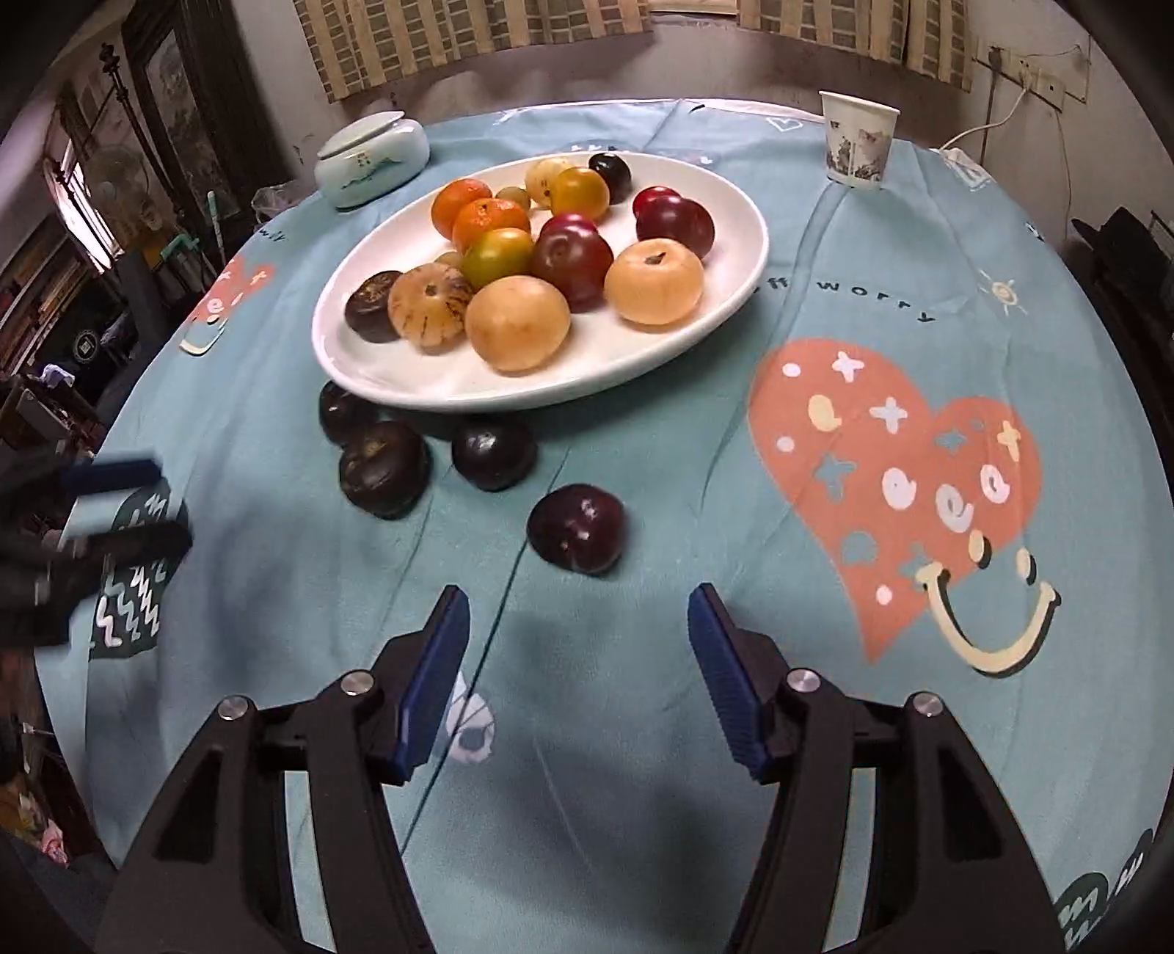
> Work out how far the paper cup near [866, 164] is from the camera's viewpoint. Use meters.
It's about 0.248 meters away.
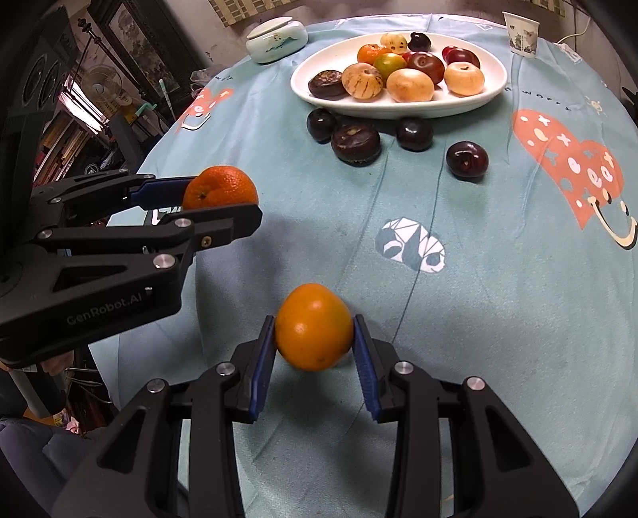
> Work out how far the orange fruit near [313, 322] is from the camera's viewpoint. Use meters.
It's about 0.100 meters away.
